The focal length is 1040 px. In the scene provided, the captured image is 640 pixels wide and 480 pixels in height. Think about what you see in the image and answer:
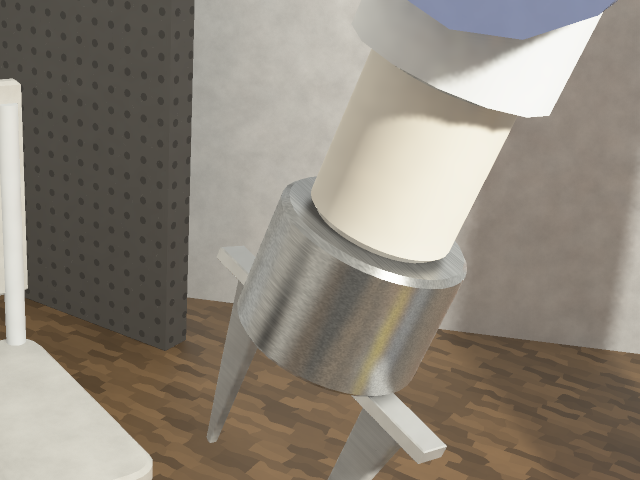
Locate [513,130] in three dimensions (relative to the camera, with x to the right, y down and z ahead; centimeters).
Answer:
(47.3, -26.8, 255.4)

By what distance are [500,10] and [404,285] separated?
10.1 cm

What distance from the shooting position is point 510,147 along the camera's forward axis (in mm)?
2569

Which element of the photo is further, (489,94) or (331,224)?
(331,224)

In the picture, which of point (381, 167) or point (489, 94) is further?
point (381, 167)

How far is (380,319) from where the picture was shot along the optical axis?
1.167 ft

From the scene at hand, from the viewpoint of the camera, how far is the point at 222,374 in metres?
0.442

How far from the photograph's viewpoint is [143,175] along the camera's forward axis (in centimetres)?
241.6

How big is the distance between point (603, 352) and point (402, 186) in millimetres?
2479

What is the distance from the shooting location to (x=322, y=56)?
8.399 ft

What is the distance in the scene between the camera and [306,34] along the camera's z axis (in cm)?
254.7

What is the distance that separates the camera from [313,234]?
354 millimetres

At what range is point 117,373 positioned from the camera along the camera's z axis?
7.938ft

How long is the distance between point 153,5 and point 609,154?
3.743 feet

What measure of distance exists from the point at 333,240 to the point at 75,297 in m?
2.389

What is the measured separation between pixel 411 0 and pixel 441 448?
0.519 ft

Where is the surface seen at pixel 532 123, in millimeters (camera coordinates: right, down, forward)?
(517, -284, 2541)

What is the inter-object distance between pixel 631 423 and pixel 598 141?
0.676 m

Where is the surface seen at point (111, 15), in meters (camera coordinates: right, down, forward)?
(-0.467, -0.502, 2.337)

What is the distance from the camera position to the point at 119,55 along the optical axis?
2.356 meters
